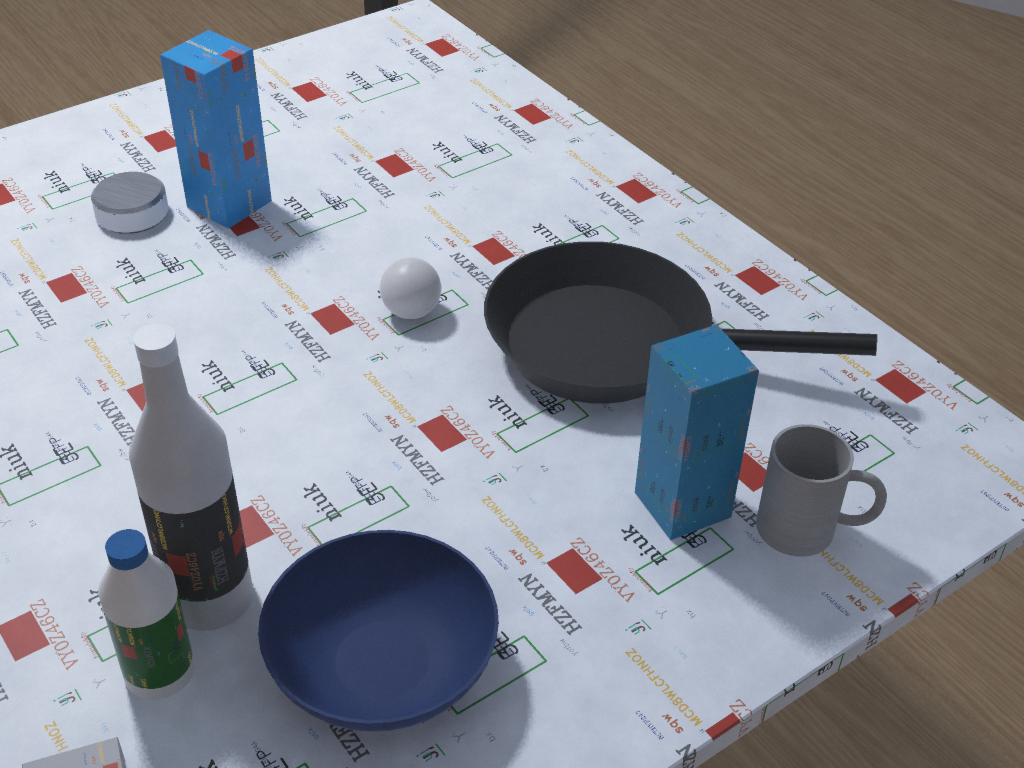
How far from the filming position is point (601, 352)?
4.704 feet

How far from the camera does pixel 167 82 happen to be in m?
1.503

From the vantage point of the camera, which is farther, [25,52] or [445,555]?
[25,52]

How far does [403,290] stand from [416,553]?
352mm

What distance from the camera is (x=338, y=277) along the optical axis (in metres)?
1.527

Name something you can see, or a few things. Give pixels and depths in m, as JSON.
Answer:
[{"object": "bottle", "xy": [188, 489], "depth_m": 1.047}, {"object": "ball", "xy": [410, 288], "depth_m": 1.428}]

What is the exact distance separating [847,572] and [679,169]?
2.136 meters

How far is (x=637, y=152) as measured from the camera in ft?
5.660

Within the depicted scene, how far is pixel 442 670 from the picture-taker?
1131mm

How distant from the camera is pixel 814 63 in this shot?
3629mm

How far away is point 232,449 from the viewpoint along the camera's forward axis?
1325mm

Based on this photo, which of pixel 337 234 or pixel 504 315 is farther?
pixel 337 234

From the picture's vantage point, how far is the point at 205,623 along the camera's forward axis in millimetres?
1158

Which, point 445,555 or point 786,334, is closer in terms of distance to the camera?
point 445,555

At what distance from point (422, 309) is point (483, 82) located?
1.724 ft

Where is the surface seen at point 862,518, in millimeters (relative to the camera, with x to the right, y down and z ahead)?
(318, 122, 1229)

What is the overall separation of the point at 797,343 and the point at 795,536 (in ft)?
0.773

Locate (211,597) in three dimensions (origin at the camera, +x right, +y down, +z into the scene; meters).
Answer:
(-0.252, 0.179, 1.137)
